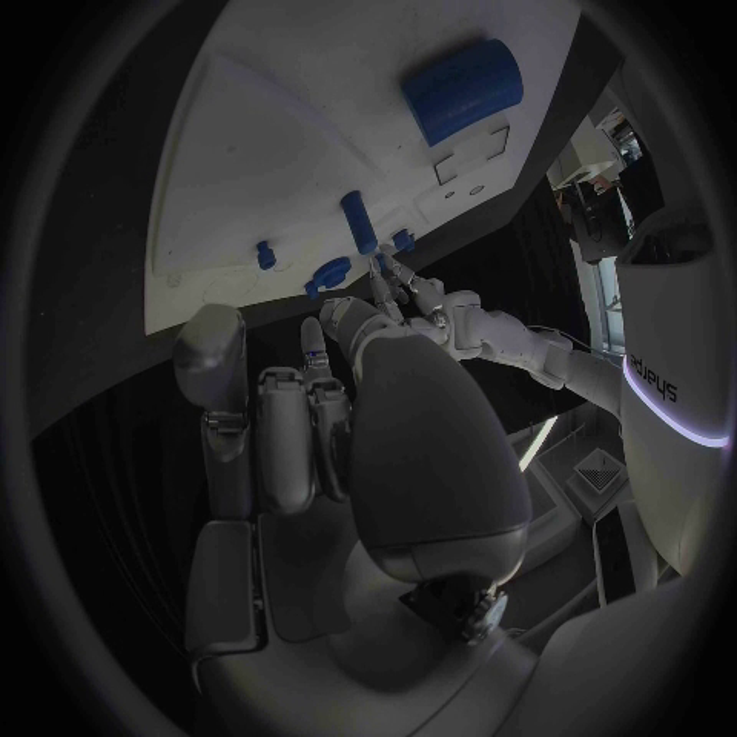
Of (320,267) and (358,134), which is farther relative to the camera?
(320,267)

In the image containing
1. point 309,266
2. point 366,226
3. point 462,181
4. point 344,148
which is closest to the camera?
point 344,148

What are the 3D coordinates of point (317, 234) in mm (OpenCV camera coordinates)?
(-42, -96, 169)

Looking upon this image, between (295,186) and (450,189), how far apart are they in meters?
0.188

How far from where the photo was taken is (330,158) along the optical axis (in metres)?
0.093

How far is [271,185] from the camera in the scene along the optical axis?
0.088 meters

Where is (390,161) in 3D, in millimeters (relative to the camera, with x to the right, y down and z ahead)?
(21, -127, 130)

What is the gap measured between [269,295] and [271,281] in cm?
4.0

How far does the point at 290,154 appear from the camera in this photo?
7.7 cm

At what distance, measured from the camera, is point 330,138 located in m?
0.080

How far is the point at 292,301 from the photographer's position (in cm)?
37.2

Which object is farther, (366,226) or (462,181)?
(462,181)

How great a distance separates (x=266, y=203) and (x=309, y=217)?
4.2cm

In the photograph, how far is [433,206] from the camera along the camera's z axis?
22.9 cm

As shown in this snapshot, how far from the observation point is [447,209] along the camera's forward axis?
0.256m

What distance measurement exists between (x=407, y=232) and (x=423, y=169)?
0.113 m

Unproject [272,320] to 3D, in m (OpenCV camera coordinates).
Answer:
(-0.193, -0.080, 0.411)

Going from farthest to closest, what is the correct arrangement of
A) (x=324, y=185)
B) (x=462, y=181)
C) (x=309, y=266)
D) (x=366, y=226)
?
(x=309, y=266), (x=462, y=181), (x=366, y=226), (x=324, y=185)

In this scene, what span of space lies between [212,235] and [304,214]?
2.54 inches

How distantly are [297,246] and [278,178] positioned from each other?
85mm

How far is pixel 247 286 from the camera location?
0.208 metres

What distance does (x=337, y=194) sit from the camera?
125 mm

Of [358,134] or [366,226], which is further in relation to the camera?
[366,226]
